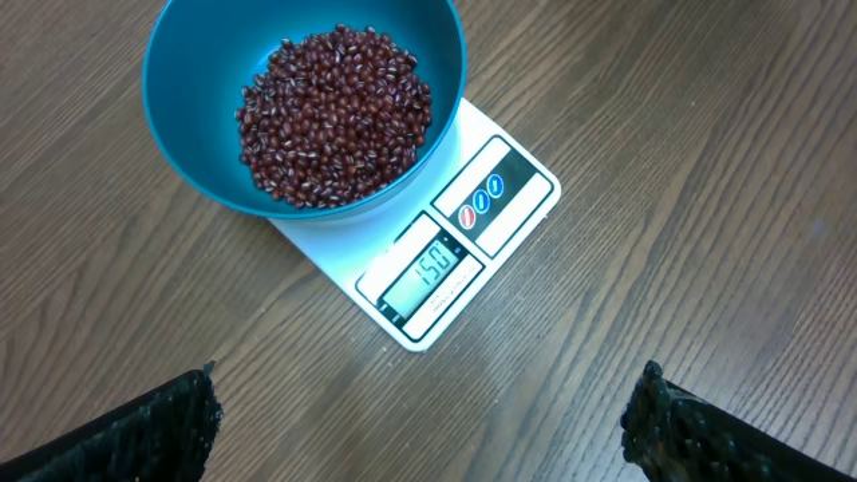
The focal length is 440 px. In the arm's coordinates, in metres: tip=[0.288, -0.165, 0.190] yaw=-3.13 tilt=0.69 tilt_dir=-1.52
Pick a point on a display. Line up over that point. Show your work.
Display: pixel (423, 275)
Going straight down, the gripper lands at: (439, 361)
Error right in the picture ≈ -0.009 m
Error up in the picture ≈ 0.054 m
Picture right, in the arm's axes = (cos(yaw), sin(yaw)) = (cos(-3.13), sin(-3.13)) = (-1.000, -0.012)
Picture up, in the arm's axes = (-sin(yaw), cos(yaw)) = (0.012, -1.000)
Move = error right * picture right + error up * picture up = -0.009 * (-1.000, -0.012) + 0.054 * (0.012, -1.000) = (0.010, -0.054) m
Target = tip + move = (0.288, -0.165) + (0.010, -0.054) = (0.298, -0.219) m
Distance to move = sqrt(0.010^2 + (-0.054)^2) = 0.055 m
Lined up before moving (within 0.02 m)? 0.055 >= 0.02, so no
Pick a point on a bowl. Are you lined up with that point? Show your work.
Bowl: pixel (216, 39)
Going straight down, the gripper lands at: (439, 361)
Error right in the picture ≈ -0.133 m
Error up in the picture ≈ 0.188 m
Picture right, in the arm's axes = (cos(yaw), sin(yaw)) = (cos(-3.13), sin(-3.13)) = (-1.000, -0.012)
Picture up, in the arm's axes = (-sin(yaw), cos(yaw)) = (0.012, -1.000)
Move = error right * picture right + error up * picture up = -0.133 * (-1.000, -0.012) + 0.188 * (0.012, -1.000) = (0.135, -0.186) m
Target = tip + move = (0.288, -0.165) + (0.135, -0.186) = (0.423, -0.351) m
Distance to move = sqrt(0.135^2 + (-0.186)^2) = 0.230 m
Lined up (within 0.02 m)? 0.230 >= 0.02, so no
